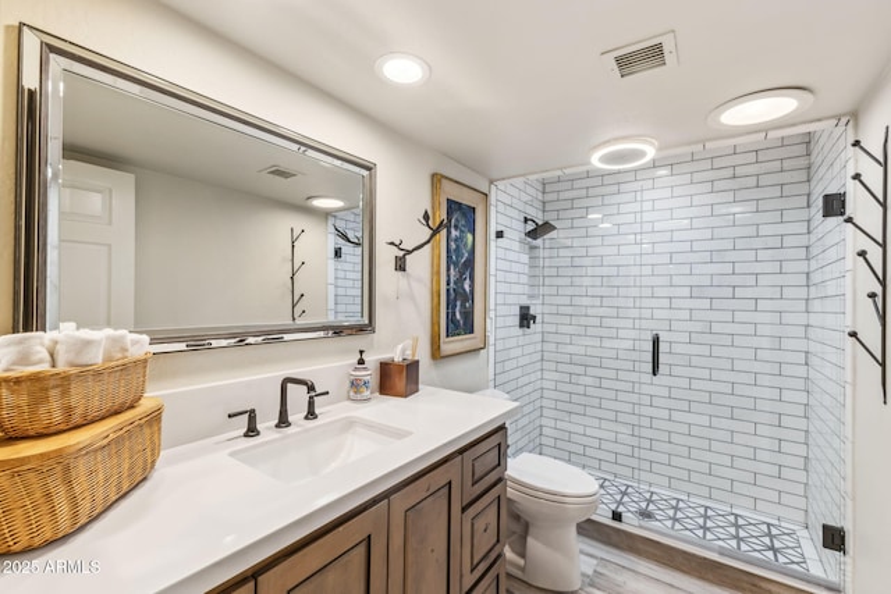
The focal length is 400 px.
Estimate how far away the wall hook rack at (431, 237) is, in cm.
194.9
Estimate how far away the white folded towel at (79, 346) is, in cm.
74.5
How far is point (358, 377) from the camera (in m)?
1.61
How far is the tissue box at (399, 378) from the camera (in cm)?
172.6
